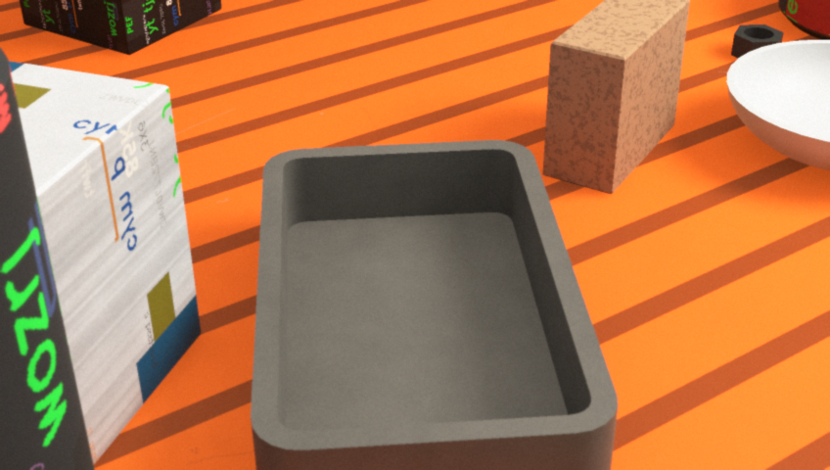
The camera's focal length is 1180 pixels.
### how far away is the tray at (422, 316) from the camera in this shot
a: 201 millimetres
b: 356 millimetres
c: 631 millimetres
b

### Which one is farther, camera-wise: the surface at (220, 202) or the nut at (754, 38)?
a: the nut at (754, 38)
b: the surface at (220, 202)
a

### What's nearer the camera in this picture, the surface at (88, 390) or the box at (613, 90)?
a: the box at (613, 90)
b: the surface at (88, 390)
b

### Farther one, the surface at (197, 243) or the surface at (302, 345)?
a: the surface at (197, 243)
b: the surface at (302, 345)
a

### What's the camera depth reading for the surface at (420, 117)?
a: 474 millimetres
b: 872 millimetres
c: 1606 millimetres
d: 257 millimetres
a

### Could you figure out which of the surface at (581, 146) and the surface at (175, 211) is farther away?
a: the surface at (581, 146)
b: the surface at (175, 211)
a

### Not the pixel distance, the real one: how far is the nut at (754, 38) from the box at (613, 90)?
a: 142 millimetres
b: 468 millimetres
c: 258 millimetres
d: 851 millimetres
a

